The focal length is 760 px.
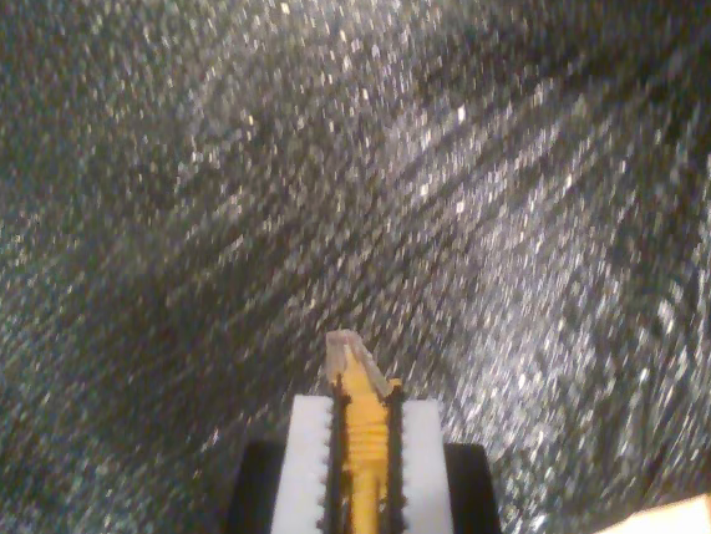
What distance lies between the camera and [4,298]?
32.8 cm

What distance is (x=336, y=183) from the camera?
32.0cm

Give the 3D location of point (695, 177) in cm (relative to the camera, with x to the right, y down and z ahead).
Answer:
(14.3, -3.8, 31.7)

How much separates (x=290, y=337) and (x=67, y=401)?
0.326 feet

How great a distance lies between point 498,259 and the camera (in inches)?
12.65

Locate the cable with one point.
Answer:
(361, 452)

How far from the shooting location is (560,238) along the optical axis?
1.051 feet

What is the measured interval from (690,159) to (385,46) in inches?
5.37

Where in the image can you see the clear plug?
(348, 355)

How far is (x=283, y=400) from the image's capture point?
32.6cm

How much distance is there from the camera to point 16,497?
0.335 m

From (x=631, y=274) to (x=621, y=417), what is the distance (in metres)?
0.061

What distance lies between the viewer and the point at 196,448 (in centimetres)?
33.1

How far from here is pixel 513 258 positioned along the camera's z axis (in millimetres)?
321

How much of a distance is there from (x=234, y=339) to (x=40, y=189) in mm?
102

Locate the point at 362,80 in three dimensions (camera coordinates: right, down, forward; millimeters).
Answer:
(3, -78, 316)
